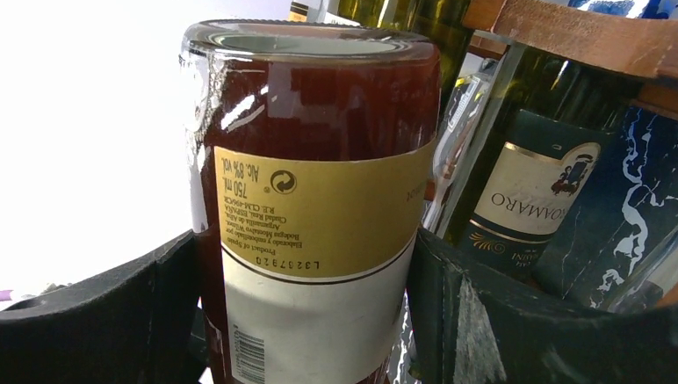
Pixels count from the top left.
Depth of pixel (246,220) from the viewer?
1: 0.135 m 2: 0.090 m
Answer: 2
Is pixel (631,140) at less than 0.17 m from the camera?
1: No 2: Yes
Answer: 1
Estimate how far pixel (513,342) lies from pixel (133,293) in the physical scene.
1: 0.456 m 2: 0.144 m 3: 0.256 m 4: 0.081 m
Answer: 4
Say the depth of pixel (355,226).
1: 0.130 m 2: 0.092 m 3: 0.066 m
Answer: 2
